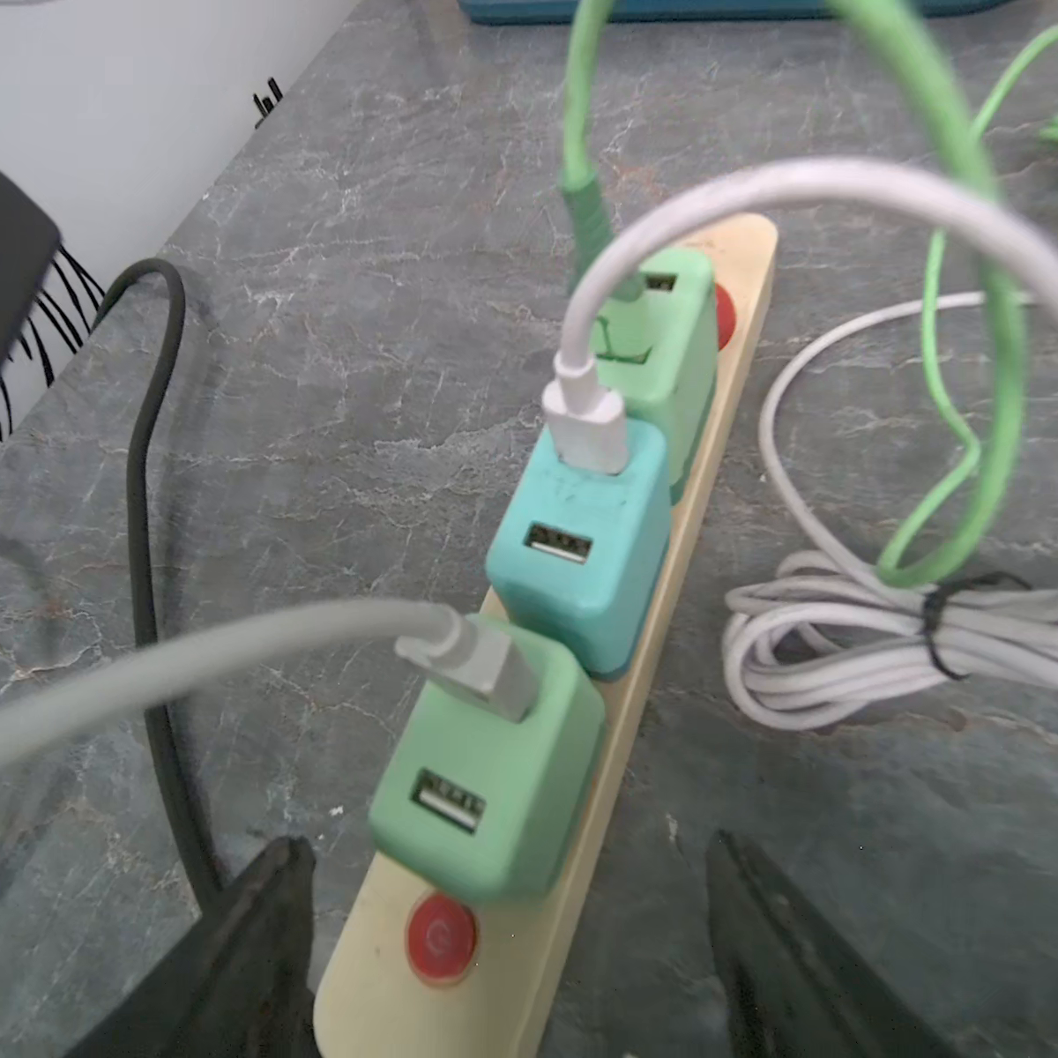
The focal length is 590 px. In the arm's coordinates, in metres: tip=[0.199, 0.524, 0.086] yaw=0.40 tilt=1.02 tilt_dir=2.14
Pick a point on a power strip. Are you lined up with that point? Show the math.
Power strip: pixel (496, 1016)
Going straight down, the gripper lands at: (515, 865)
Error right in the picture ≈ -0.016 m
Error up in the picture ≈ -0.024 m
Picture right, in the arm's axes = (cos(yaw), sin(yaw)) = (cos(0.40), sin(0.40)) = (0.921, 0.389)
Picture up, in the arm's axes = (-sin(yaw), cos(yaw)) = (-0.389, 0.921)
Move = error right · picture right + error up · picture up = -0.016 · (0.921, 0.389) + (-0.024) · (-0.389, 0.921) = (-0.005, -0.028) m
Target = tip + move = (0.199, 0.524) + (-0.005, -0.028) = (0.194, 0.496) m
Distance to move = √((-0.005)² + (-0.028)²) = 0.028 m
Lined up (within 0.02 m)? 0.028 ≥ 0.02, so no
